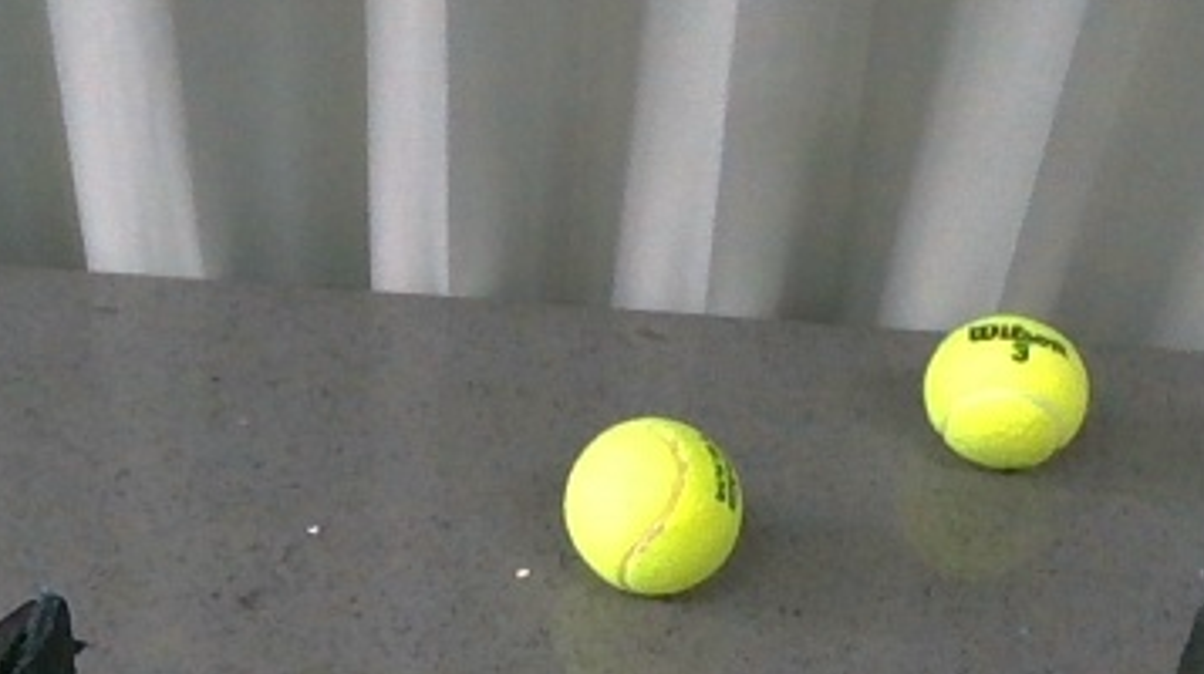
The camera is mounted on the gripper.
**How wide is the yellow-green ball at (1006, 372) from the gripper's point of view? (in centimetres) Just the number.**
6.8

